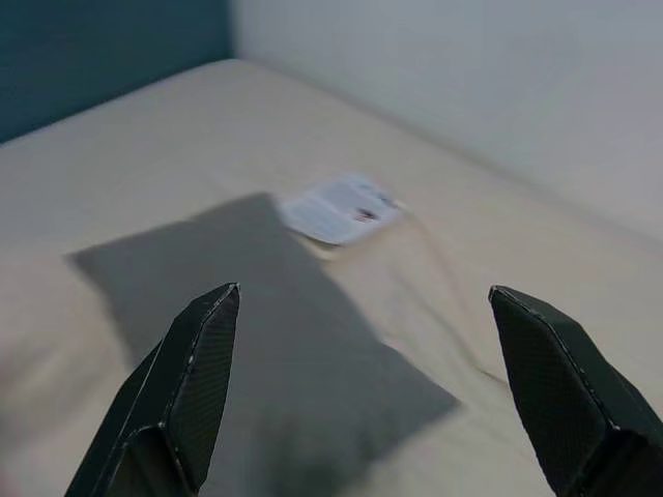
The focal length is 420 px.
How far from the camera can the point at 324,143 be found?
865mm

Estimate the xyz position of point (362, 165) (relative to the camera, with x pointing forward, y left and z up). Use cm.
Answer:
(82.1, -5.9, 15.3)

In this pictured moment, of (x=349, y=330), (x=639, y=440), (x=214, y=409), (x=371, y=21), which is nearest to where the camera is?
(x=639, y=440)

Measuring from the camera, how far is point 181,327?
0.287 feet

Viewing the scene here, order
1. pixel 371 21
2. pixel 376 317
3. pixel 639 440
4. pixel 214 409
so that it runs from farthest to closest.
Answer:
pixel 371 21
pixel 376 317
pixel 214 409
pixel 639 440

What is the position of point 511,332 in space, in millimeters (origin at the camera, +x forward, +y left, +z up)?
(103, -44, -22)

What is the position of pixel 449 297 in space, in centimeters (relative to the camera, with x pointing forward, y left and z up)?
(60.3, -16.8, -7.8)

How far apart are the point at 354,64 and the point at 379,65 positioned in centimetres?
6.4

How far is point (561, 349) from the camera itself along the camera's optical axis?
0.081 metres

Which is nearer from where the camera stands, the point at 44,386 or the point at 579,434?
the point at 579,434

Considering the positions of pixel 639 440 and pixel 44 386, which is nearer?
pixel 639 440

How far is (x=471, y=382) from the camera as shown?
1.665 feet

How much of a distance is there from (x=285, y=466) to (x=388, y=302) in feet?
0.908

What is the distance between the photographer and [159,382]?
7.4cm

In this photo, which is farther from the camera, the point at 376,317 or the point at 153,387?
the point at 376,317

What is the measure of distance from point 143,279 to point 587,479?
0.512 m

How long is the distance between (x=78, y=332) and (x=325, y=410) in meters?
0.331

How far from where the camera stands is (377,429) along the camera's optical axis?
40.1cm

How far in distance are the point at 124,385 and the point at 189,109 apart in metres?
0.966

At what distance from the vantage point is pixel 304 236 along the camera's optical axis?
671 millimetres

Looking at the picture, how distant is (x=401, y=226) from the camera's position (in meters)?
0.709

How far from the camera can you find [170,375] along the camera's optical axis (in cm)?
7.5

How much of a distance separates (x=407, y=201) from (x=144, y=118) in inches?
23.48
